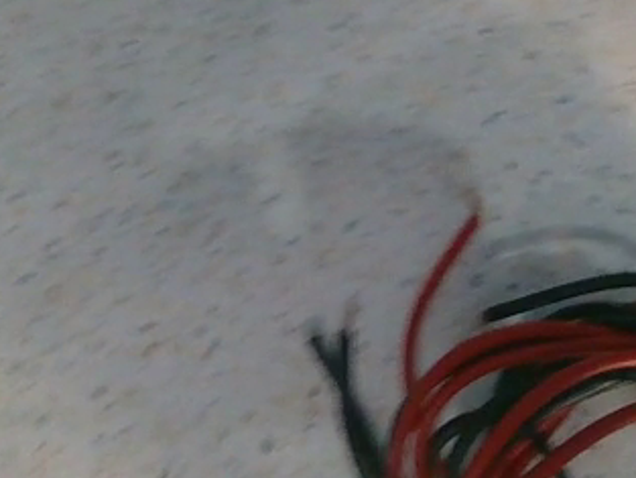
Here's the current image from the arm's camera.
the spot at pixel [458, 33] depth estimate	202 mm
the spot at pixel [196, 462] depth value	208 mm
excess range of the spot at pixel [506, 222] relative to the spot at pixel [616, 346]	40 mm
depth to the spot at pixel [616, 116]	192 mm
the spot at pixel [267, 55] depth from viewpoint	212 mm
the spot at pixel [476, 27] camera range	201 mm
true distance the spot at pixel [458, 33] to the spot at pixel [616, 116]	45 mm
